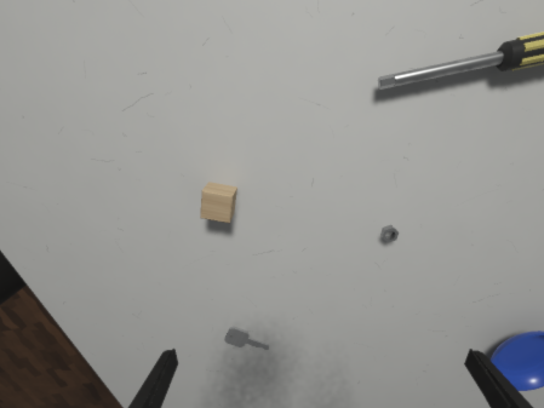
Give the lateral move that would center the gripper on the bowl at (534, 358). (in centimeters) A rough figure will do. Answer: right 26cm
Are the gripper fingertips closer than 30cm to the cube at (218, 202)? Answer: yes
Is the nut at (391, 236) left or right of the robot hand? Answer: right
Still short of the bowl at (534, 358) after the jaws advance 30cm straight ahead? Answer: no
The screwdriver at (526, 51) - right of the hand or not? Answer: yes
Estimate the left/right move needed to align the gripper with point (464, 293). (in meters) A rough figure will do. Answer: right 0.16m
